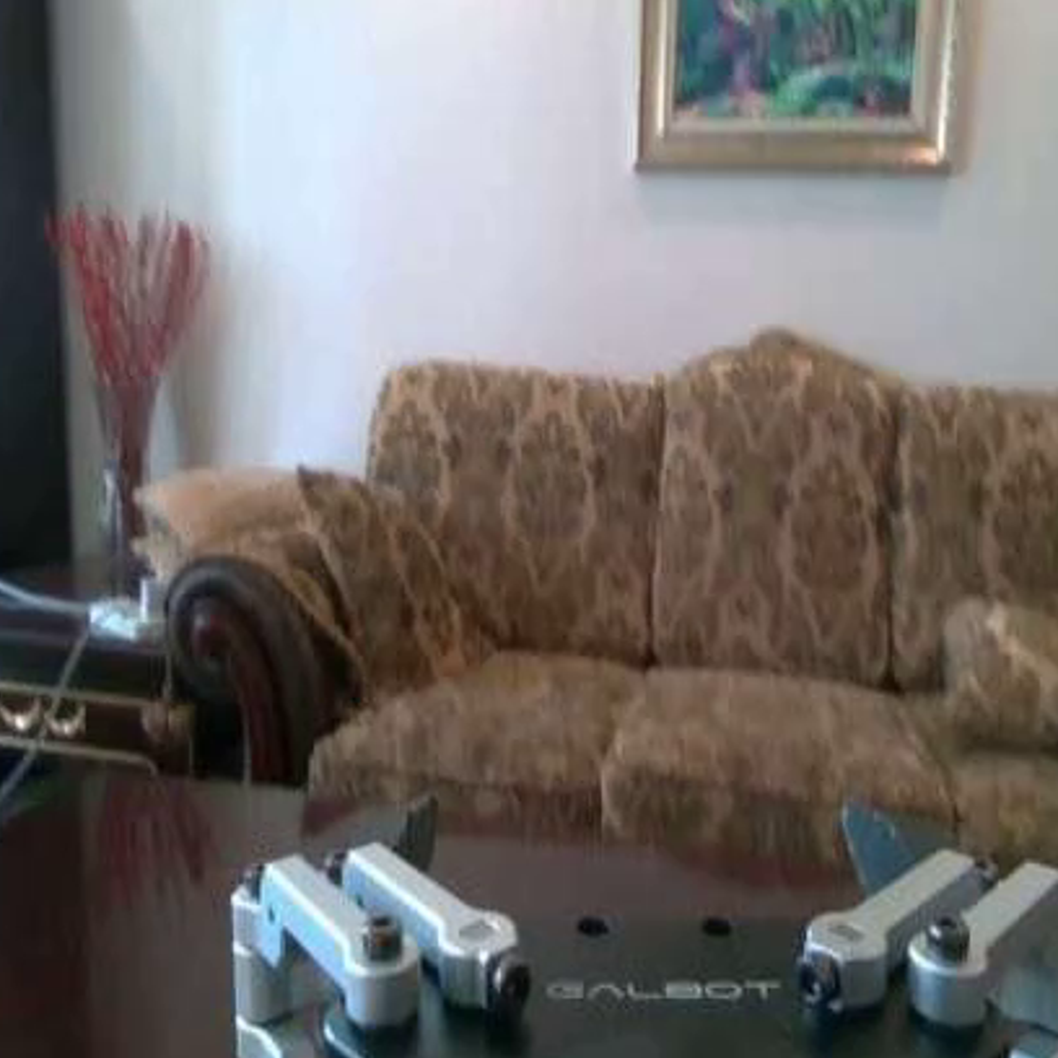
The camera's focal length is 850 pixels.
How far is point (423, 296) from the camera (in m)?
2.459
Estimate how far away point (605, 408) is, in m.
2.100
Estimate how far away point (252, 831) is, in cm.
103.2
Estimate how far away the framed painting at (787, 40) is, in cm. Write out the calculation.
True size ≈ 79.9 cm
Edge pixels: (644, 40), (958, 40)
Size in pixels = 958 - 644 = 314 px
Distance from the camera = focal length * true size / size in pixels = 850 * 79.9 / 314 = 216.3 cm
